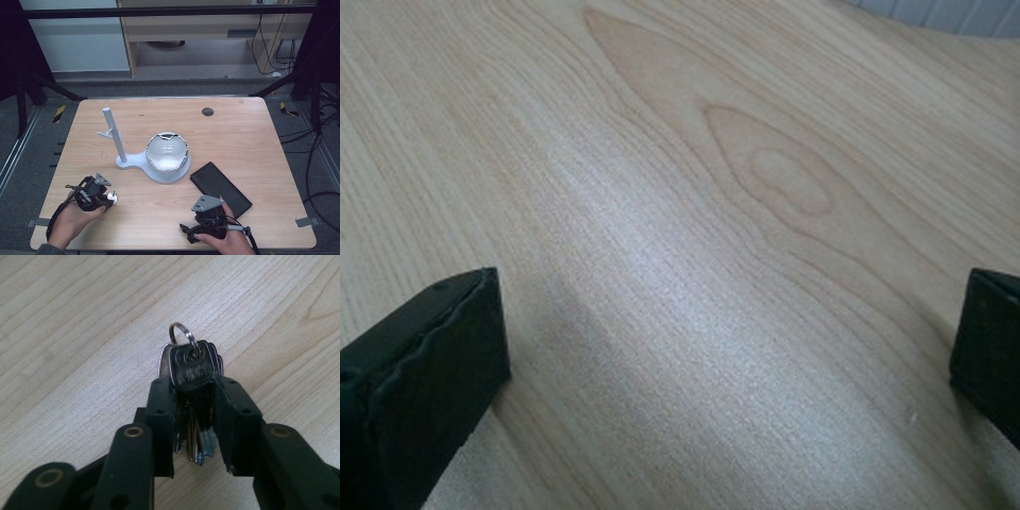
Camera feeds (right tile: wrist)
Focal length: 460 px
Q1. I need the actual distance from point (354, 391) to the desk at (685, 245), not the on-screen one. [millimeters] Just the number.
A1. 71

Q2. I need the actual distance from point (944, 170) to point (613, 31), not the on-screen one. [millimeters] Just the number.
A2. 105

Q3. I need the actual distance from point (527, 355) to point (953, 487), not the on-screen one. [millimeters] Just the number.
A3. 86

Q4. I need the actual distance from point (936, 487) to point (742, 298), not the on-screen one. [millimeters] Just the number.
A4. 51

